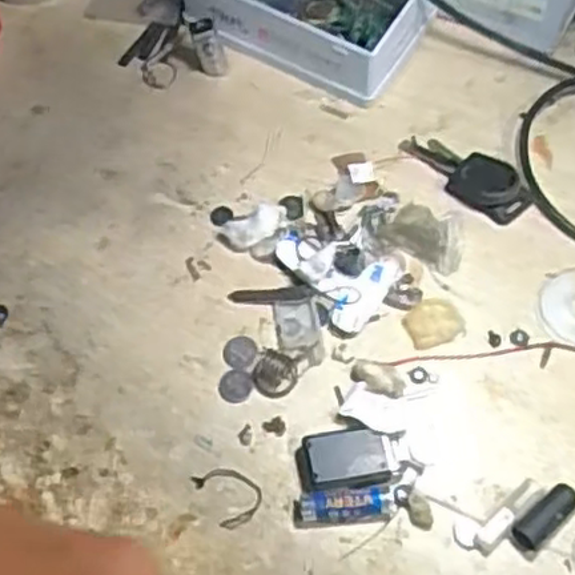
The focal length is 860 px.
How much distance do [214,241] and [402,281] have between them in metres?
0.121

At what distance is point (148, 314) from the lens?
52.4cm

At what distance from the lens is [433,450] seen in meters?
0.481

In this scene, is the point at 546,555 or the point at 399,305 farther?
the point at 399,305

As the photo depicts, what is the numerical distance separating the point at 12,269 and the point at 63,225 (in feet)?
0.142

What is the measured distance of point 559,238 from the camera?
543 mm

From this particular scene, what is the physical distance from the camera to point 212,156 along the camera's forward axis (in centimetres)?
57.5

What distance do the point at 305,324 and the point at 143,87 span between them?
22.1 cm

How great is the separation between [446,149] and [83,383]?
0.275 metres

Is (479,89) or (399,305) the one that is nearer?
(399,305)

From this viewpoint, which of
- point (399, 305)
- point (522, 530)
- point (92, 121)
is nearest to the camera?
point (522, 530)

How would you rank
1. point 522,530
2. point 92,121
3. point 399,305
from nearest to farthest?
point 522,530 → point 399,305 → point 92,121

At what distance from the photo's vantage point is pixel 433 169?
1.858ft

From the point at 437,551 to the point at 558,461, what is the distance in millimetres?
83

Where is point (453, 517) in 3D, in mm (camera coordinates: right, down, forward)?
(88, 122, 469)

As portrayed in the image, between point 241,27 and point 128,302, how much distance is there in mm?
216

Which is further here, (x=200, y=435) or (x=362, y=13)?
(x=362, y=13)

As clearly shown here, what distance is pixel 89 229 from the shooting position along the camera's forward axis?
0.556 meters

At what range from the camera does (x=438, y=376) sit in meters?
0.503

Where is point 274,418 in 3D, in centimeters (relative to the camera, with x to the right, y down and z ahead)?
(-0.7, 7.4, 49.2)

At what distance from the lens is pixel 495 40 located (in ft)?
1.997

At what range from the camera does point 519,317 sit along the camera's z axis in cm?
51.9

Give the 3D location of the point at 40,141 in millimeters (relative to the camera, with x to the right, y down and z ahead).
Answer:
(-171, -101, 588)
